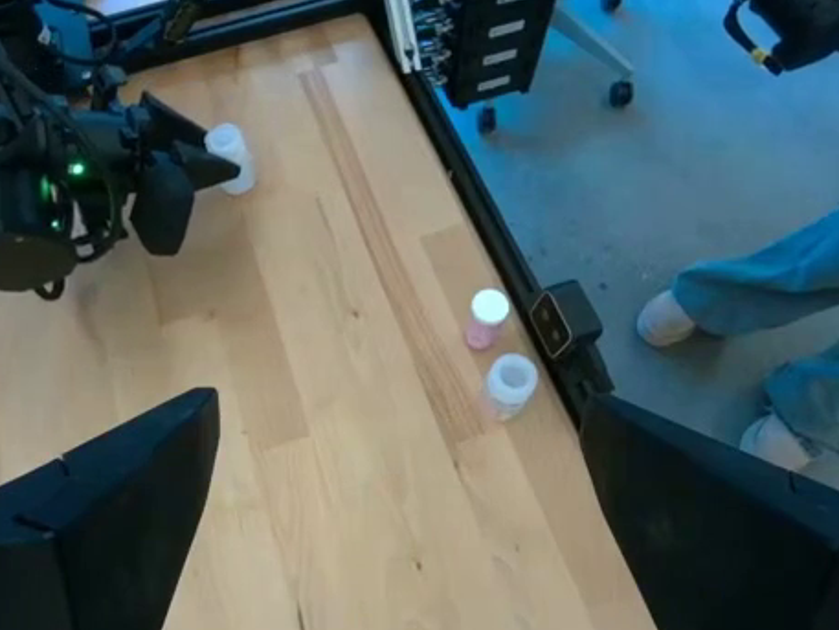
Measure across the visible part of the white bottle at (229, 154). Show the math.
Actual size ~ 6.2 cm
Opposite edges: (218, 125), (244, 192)
Apparent size = sqrt((244 - 218)**2 + (192 - 125)**2) = 72 px
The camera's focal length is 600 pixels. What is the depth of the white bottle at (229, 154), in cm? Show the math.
Depth = focal length * actual size / apparent size = 600 * 6.2 / 72 = 51.7 cm
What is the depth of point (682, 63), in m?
1.65
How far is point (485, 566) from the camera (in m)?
0.41
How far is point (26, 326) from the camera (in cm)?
50.5
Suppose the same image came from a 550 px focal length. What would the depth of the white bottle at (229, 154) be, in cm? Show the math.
Depth = focal length * actual size / apparent size = 550 * 6.2 / 72 = 47.4 cm
